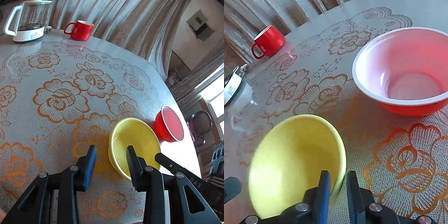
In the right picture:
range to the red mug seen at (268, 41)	46.1 cm
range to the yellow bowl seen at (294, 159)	16.3 cm
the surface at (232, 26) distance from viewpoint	128.2 cm
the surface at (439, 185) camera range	10.6 cm
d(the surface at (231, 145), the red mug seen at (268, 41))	33.9 cm
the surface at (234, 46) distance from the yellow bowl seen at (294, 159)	181.8 cm
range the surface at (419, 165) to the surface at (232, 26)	190.2 cm
